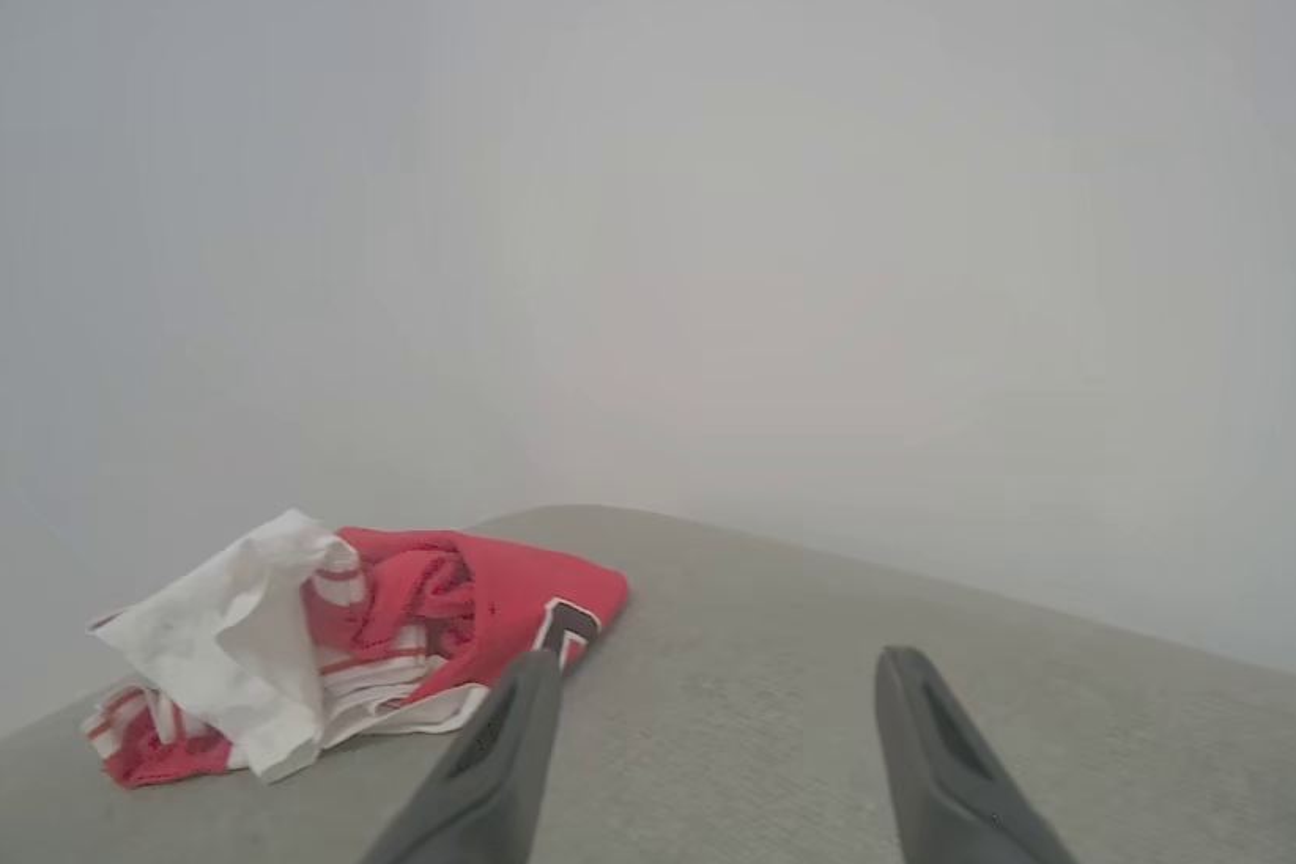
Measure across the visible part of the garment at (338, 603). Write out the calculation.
True size ≈ 9.6 cm
Edge pixels: (316, 522), (375, 733)
Size in pixels = sqrt((375 - 316)^2 + (733 - 522)^2) = 219 px
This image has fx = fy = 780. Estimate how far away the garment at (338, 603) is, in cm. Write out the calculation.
Depth = focal length * true size / size in pixels = 780 * 9.6 / 219 = 34.2 cm
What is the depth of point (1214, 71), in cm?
37.5
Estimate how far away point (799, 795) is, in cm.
28.2
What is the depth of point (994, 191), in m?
0.46
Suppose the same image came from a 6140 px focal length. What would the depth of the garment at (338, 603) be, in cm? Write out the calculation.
Depth = focal length * true size / size in pixels = 6140 * 9.6 / 219 = 269.2 cm
